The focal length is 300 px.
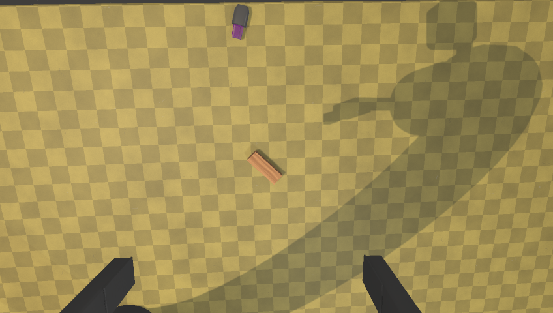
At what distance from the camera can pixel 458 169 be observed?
43.0 centimetres

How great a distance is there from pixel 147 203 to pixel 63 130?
14.2cm

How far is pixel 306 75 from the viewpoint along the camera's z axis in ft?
1.277

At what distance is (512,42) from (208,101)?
0.409 m

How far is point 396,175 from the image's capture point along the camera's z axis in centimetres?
42.7

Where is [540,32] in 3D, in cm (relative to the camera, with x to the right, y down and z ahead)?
(34.8, -16.3, 39.3)

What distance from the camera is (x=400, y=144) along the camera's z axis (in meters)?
0.417

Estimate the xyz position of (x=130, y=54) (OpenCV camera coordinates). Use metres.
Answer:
(-0.183, -0.127, 0.372)

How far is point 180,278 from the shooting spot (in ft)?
1.465

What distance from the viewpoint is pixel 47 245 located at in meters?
0.424

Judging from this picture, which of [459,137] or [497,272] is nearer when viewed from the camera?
[459,137]

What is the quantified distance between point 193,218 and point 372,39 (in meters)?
0.343

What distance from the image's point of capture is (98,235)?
0.424 metres

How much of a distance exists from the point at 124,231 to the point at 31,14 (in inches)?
11.65

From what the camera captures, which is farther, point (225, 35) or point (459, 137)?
point (459, 137)

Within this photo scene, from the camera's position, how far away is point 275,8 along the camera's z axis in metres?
0.369

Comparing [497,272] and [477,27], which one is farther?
[497,272]
